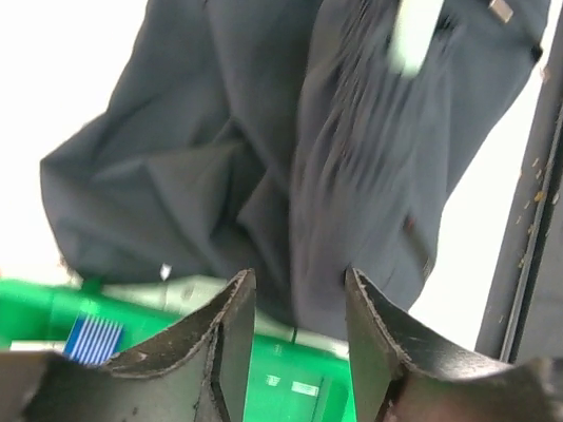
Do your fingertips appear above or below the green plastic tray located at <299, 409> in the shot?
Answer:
Above.
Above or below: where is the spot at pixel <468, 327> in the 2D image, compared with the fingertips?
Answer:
Below.
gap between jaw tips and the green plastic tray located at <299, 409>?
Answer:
19.9 centimetres.
